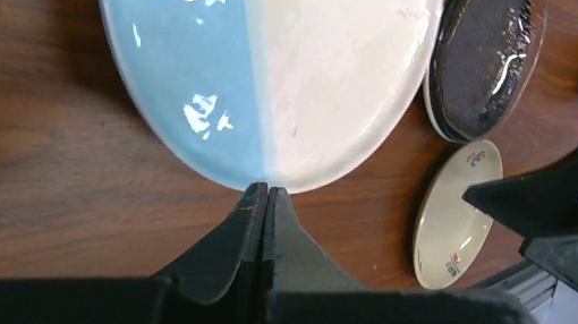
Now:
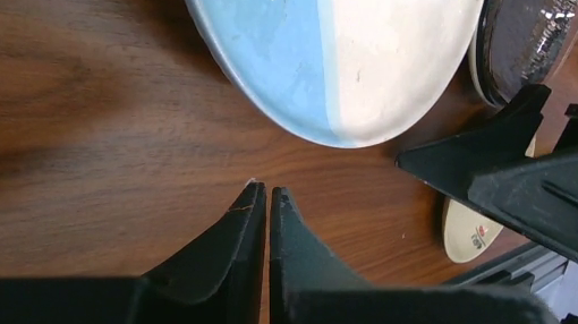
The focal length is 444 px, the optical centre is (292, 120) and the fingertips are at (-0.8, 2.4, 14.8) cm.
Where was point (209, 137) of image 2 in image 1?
[175, 186]
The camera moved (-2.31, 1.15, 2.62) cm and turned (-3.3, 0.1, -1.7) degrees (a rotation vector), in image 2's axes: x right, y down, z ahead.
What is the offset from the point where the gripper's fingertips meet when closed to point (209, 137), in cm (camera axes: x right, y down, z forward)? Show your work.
Match in image 1: (175, 186)
Lens distortion: small
Corrected for the turn = (175, 186) rotated by (3.3, -0.1, 1.7) degrees = (173, 157)
Disparity in x = 173 - 209 = -36 px
Pixels from centre = 173 - 292 = -119 px
Depth = (focal length × move right - pixels from centre × move ahead) / disparity = (444 × (-2.31) - (-119) × 2.62) / (-36) = (-1025.64 - (-311.78)) / (-36) = -713.86 / (-36) = 19.8 cm
Right of the camera = (x - centre x) × depth / focal length = (209 - 292) × 19.8 / 444 = -3.7 cm
Down from the camera = (y - centre y) × depth / focal length = (137 - 120) × 19.8 / 444 = 0.8 cm
Offset = (right, down, depth) - fingertips = (-3.7, 0.8, 19.8) - (-0.8, 2.4, 14.8) = (-2.9, -1.6, 5.0) cm
Is that point where the fingertips would close? no
